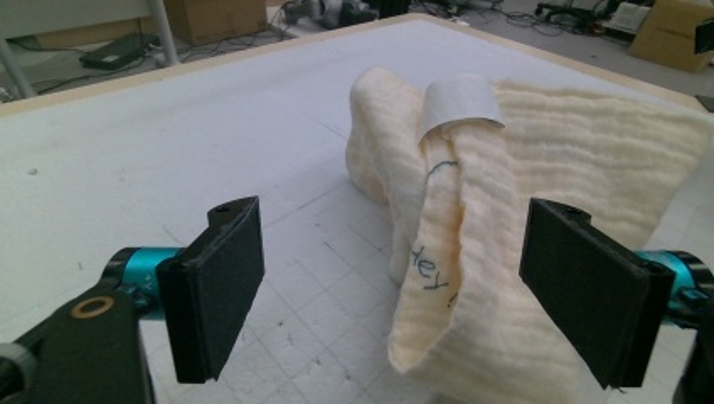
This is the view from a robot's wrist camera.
I want to know how far pixel (369, 265) is from the camera. Measure in mm. A rough figure will do. Don't use digits.
One hundred ninety-seven millimetres
I want to know how far pixel (538, 285) is from the camera. Measure in mm. A rough figure will do. Don't use digits.
Ninety-three millimetres
i need the depth for pixel (298, 376)
Measure in mm. A rough figure will do. Don't use digits.
One hundred fifty-two millimetres
does the camera sit more than 1000 millimetres from pixel (676, 42)
(yes/no)
Yes
